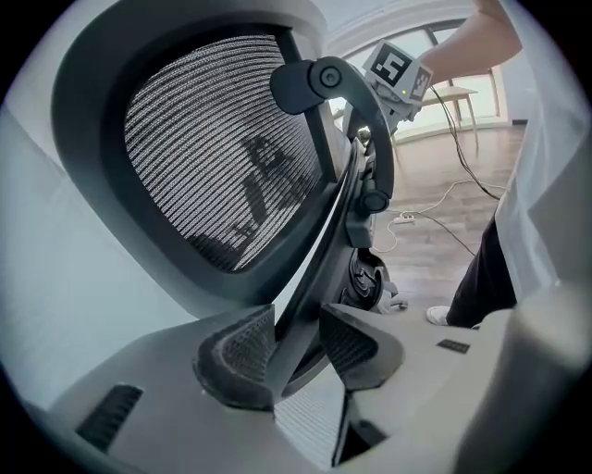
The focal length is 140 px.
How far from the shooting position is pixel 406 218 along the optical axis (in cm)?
109.9

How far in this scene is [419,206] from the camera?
1091mm

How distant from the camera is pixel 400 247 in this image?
0.997 metres

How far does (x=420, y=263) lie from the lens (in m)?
0.815

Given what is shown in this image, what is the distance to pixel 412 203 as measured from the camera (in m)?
1.174

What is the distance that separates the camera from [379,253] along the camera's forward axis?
108.8 centimetres

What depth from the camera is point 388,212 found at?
129.8cm

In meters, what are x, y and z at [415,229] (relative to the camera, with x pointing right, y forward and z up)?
(1.025, 0.992, 0.070)

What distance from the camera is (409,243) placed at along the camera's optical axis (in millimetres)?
960

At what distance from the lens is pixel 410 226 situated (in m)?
1.039

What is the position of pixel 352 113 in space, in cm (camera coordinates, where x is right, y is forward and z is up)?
(10.8, 20.7, 24.0)

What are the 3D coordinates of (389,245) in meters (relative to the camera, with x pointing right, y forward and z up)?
(0.797, 1.068, -0.073)
